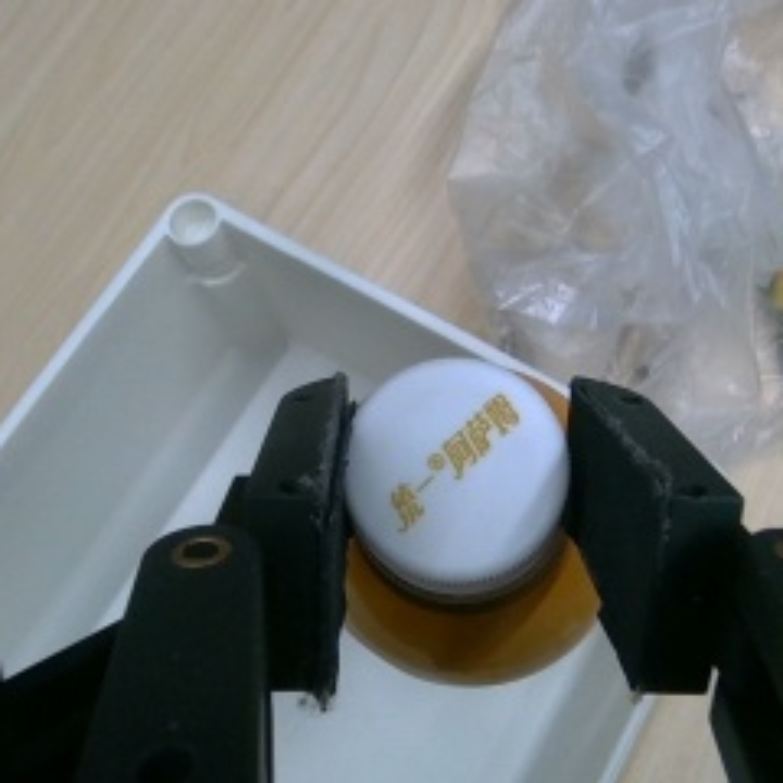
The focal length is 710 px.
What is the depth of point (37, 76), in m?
0.357
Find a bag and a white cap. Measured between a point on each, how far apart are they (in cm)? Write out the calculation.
Bag: pixel (771, 184), depth ≈ 25.1 cm
White cap: pixel (458, 471), depth ≈ 9.3 cm
Gap in the image plane ≈ 15.1 cm
Depth gap = 25.1 - 9.3 = 15.8 cm
Distance = sqrt(gap in the image plane^2 + depth gap^2) = sqrt(15.1^2 + 15.8^2) = 21.9 cm
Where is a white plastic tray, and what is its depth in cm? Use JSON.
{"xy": [226, 318], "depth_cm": 27.2}
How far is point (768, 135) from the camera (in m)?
0.306
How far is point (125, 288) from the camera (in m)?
0.225
